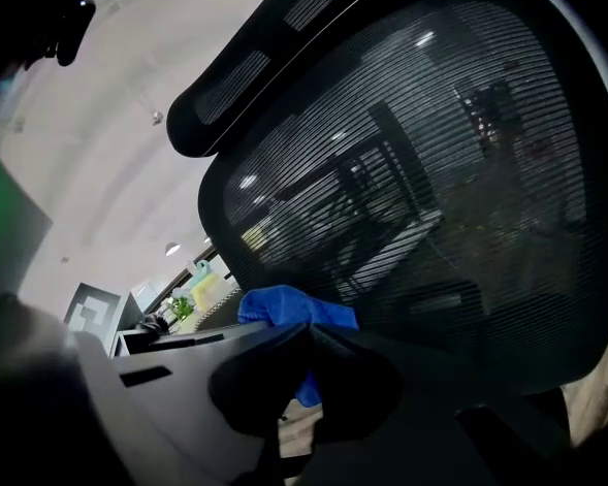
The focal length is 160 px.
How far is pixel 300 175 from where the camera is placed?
139mm

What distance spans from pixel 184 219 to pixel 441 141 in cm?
612.3

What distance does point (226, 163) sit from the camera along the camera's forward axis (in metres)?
0.183

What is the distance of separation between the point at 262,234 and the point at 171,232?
20.448 ft

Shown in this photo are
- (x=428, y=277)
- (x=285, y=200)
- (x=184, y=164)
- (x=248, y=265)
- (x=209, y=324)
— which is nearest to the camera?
(x=428, y=277)

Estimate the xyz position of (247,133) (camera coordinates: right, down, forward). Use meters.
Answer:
(-0.066, -0.125, 0.154)

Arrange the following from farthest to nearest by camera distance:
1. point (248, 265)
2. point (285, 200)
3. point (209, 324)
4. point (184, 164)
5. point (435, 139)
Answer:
point (184, 164) → point (209, 324) → point (248, 265) → point (285, 200) → point (435, 139)

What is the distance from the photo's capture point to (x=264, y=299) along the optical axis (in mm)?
142

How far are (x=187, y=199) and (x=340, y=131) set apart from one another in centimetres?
550.5

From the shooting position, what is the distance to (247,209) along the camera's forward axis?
18.5cm

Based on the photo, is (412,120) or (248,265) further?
(248,265)

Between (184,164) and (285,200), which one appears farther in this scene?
(184,164)

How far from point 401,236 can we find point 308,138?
11.6 cm

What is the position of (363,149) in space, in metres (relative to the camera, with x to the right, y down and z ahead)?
(0.046, -0.074, 0.107)

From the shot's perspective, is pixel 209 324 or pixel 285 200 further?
pixel 209 324

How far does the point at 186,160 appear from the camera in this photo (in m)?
3.096

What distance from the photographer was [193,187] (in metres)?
3.940

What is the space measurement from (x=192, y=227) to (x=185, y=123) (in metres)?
6.362

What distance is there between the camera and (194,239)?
568.2cm

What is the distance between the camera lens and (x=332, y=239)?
14.2 cm

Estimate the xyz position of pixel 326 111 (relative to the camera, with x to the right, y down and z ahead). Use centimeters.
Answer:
(1.8, -11.2, 11.0)

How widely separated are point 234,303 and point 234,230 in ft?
0.605

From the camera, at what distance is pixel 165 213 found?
3.794 metres
